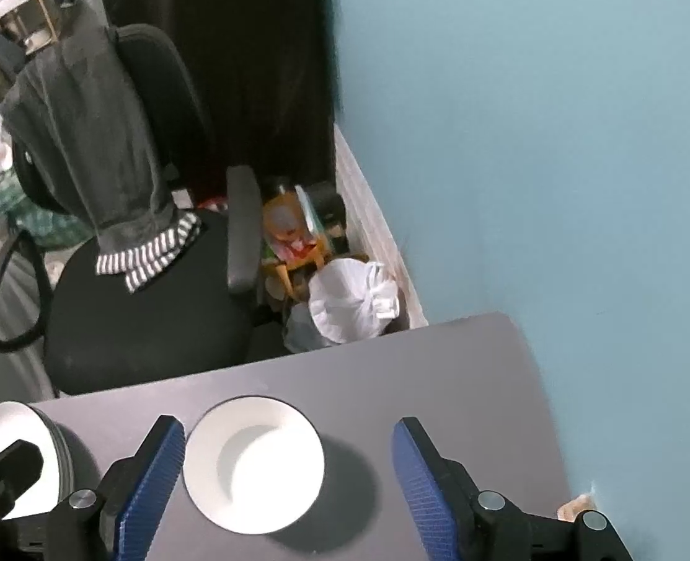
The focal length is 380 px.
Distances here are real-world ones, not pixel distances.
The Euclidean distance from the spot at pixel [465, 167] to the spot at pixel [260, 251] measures 29.4 cm.
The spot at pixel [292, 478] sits 30.5 cm from the camera.
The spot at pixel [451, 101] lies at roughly 41.8 cm from the camera.
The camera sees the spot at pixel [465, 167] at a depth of 43.8 cm.
